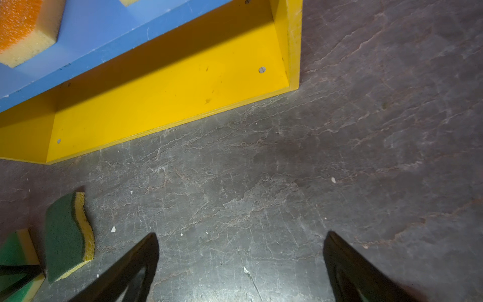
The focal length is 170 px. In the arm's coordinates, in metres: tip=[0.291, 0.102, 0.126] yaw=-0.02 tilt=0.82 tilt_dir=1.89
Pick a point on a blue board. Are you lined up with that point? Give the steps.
Blue board: at (103, 27)
Spot straight below the gripper: (271, 223)
Offset right in the picture ≈ -0.109 m
Offset up in the picture ≈ 0.149 m
Picture right, in the arm's axes = (cos(yaw), sin(yaw)) = (cos(-0.02), sin(-0.02)) = (1.000, -0.020)
Picture up, in the arm's axes = (-sin(yaw), cos(yaw)) = (0.020, 1.000)
Move = offset right · picture right + offset up · picture up = -0.109 · (1.000, -0.020) + 0.149 · (0.020, 1.000) = (-0.106, 0.151) m
New position = tip + move = (0.291, 0.102) + (-0.106, 0.151) = (0.185, 0.253) m
Length of the move = √((-0.106)² + 0.151²) = 0.184 m
Lined up (within 0.02 m)? 0.184 ≥ 0.02, so no
